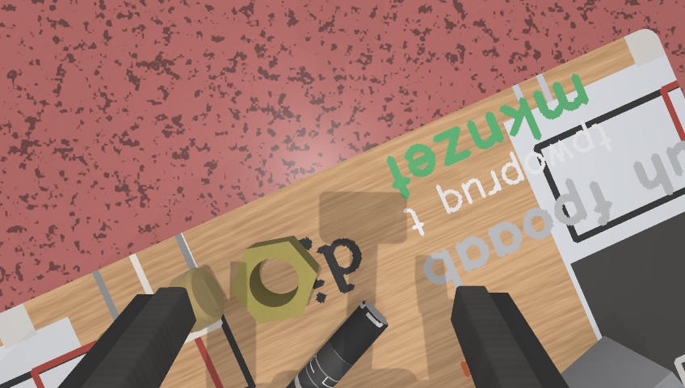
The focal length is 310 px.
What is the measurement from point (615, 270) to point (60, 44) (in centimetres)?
34.4

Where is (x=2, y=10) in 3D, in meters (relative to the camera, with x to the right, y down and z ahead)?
(-0.191, -0.102, 0.171)

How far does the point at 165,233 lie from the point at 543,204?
0.716 feet

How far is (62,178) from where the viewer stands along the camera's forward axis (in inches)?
6.78

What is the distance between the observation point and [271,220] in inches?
6.88

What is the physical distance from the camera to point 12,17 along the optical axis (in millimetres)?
171

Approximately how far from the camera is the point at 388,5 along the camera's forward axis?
0.578 ft

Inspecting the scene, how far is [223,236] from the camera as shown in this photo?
17.4cm

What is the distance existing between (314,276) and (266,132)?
0.085m

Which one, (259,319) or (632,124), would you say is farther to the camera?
(632,124)

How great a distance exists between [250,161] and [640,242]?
233 mm

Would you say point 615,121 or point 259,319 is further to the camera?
point 615,121

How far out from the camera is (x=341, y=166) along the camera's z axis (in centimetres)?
17.6

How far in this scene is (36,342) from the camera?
0.172 metres

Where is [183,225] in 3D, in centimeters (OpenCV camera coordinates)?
(-9.0, 1.8, 17.4)

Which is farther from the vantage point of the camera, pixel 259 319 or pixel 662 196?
pixel 662 196

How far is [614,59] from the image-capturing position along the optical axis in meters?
0.179
